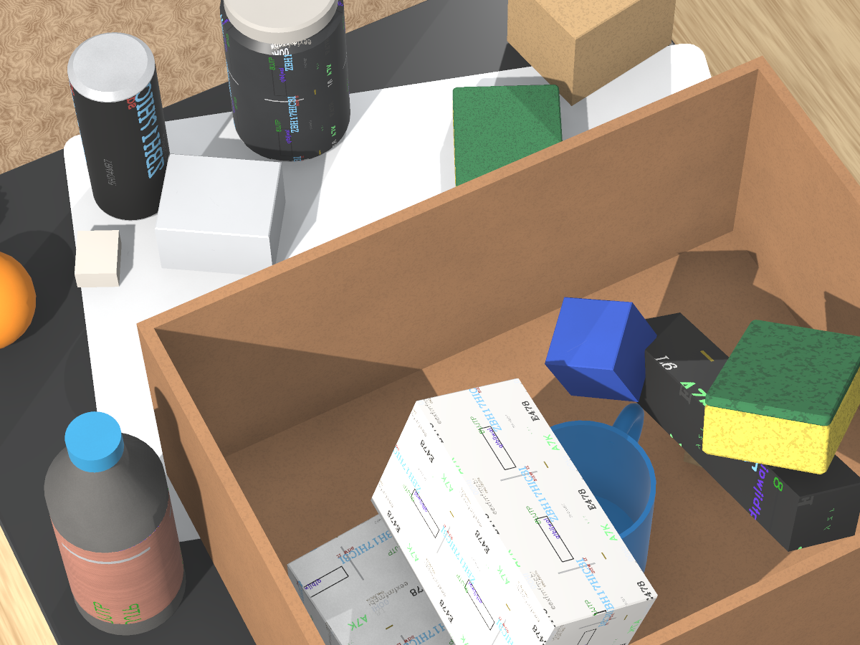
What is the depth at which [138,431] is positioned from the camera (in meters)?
1.565

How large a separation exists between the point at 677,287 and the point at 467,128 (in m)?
0.171

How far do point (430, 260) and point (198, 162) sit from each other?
20.6 cm

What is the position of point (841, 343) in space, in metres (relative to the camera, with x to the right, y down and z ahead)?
(0.229, 0.012, 1.425)

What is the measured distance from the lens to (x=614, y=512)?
4.999 feet

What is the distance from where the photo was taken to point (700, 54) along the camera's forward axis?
1.716 metres

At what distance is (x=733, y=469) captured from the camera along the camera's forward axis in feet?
4.646

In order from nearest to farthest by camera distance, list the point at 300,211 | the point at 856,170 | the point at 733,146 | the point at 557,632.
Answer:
the point at 557,632 → the point at 733,146 → the point at 300,211 → the point at 856,170

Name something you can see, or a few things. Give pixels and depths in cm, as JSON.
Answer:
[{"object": "box", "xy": [507, 527], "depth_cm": 133.5}]

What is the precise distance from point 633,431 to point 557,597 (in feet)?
0.717

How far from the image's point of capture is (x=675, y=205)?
1.574 metres

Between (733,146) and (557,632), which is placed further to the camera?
(733,146)

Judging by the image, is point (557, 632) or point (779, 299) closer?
point (557, 632)

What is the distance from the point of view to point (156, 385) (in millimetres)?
1432

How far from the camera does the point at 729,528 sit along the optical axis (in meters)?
1.521

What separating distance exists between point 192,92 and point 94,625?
0.776 meters

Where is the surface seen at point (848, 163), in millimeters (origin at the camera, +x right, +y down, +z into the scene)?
(398, -151, 2437)

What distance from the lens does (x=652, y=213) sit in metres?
1.569
